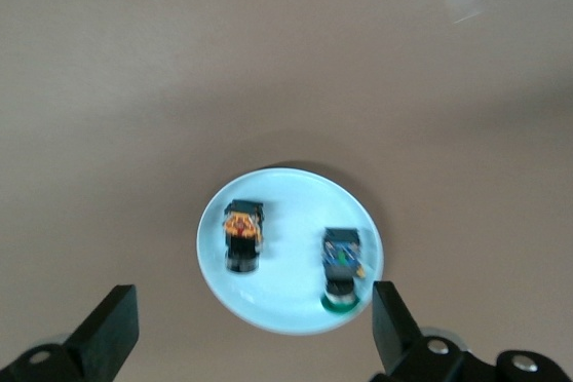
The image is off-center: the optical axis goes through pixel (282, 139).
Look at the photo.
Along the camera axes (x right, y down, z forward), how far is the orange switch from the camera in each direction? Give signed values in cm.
-3.8, 9.6, 39.0
